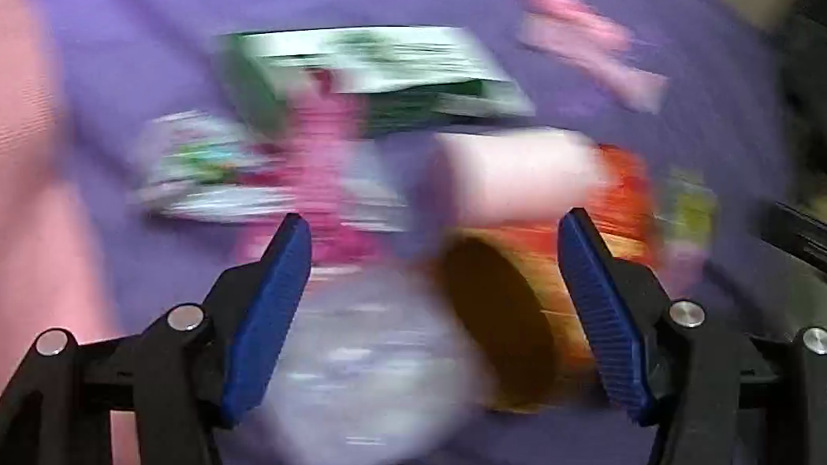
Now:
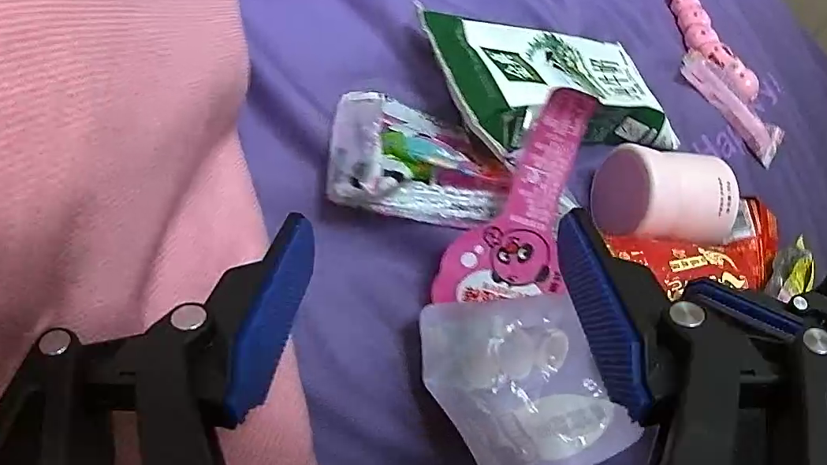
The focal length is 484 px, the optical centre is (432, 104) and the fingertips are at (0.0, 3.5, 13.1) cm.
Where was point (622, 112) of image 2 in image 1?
[447, 89]
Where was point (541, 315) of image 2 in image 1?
[357, 296]
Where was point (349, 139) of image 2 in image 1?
[150, 158]
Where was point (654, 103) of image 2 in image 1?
[499, 75]
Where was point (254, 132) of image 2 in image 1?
[76, 166]
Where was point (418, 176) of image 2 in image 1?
[222, 181]
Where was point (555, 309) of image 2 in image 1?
[372, 288]
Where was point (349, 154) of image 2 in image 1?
[148, 170]
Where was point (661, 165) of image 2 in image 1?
[494, 142]
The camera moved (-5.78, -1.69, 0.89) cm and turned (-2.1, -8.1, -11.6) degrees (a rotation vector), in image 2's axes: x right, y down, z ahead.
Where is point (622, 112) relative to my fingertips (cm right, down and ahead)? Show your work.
In image 1: (447, 89)
Lens distortion: too large to triangulate
Estimated depth ≈ 25.1 cm
Right of the camera ≈ 10.4 cm
Down from the camera ≈ 0.4 cm
From the fingertips = (right, down, depth) − fingertips = (10.4, 0.4, 25.1) − (0.0, 3.5, 13.1) = (10.4, -3.1, 12.0) cm
Would closing now pinch that exact spot? no
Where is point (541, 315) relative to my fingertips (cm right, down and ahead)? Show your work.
In image 1: (357, 296)
Lens distortion: too large to triangulate
Estimated depth ≈ 15.3 cm
Right of the camera ≈ 3.7 cm
Down from the camera ≈ 7.3 cm
From the fingertips = (right, down, depth) − fingertips = (3.7, 7.3, 15.3) − (0.0, 3.5, 13.1) = (3.7, 3.8, 2.2) cm
Would closing now pinch that exact spot? no
